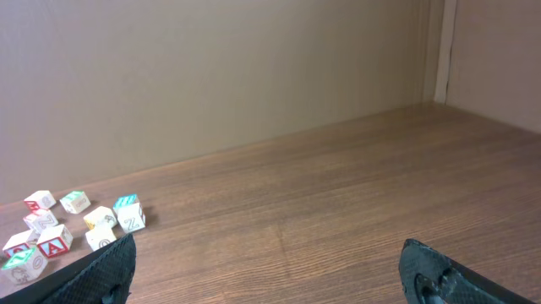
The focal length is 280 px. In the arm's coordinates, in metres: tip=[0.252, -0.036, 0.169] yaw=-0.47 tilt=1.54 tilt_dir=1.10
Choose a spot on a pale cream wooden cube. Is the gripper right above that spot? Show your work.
Pale cream wooden cube: pixel (100, 236)
Going straight down, the gripper lands: below the picture
Offset right in the picture: about -0.264 m
Offset up in the picture: about 0.215 m
Picture right, in the arm's axes = (cos(yaw), sin(yaw)) = (cos(-0.47), sin(-0.47)) = (0.892, -0.453)
Picture up, in the arm's axes = (-sin(yaw), cos(yaw)) = (0.453, 0.892)
Move = offset right * picture right + offset up * picture up = -0.264 * (0.892, -0.453) + 0.215 * (0.453, 0.892) = (-0.138, 0.311) m
New position = tip + move = (0.252, -0.036) + (-0.138, 0.311) = (0.114, 0.275) m
Length of the move = sqrt((-0.138)^2 + 0.311^2) = 0.340 m
Lined up (within 0.02 m)? 0.340 >= 0.02, so no
